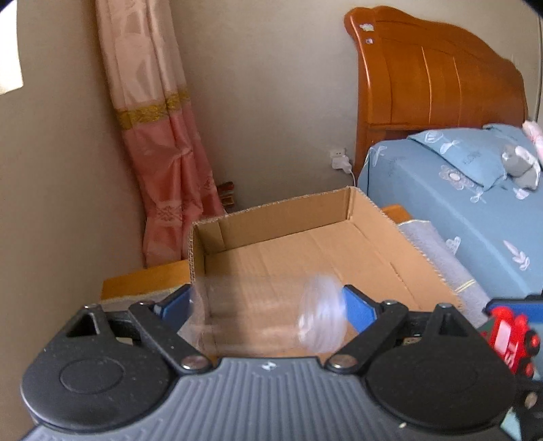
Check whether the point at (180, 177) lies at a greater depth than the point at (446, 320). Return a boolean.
True
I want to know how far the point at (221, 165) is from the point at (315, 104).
Somewhere around 19.7 inches.
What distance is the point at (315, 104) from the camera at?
Estimated at 40.0 inches.
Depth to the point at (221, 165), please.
It's 42.7 inches away.
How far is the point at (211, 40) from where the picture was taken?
Estimated at 29.7 inches.
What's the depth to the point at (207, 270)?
The camera is 13.5 inches from the point at (207, 270).
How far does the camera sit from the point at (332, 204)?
Approximately 15.1 inches.
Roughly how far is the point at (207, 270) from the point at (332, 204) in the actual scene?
That's roughly 8.3 inches.
